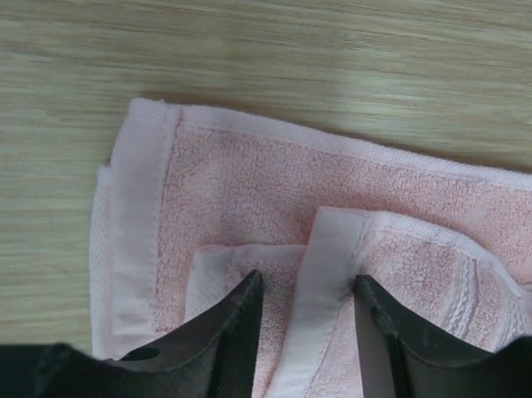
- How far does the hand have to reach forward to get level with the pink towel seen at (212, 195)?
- 16 mm.
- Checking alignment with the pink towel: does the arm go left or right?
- Left.
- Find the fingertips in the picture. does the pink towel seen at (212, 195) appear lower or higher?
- Higher.
